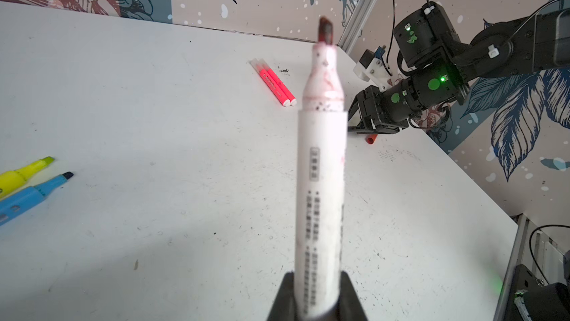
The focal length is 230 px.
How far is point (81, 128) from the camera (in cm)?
25.4
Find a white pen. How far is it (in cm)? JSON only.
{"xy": [323, 113], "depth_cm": 5.9}
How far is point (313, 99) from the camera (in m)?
0.059
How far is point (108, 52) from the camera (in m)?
0.340
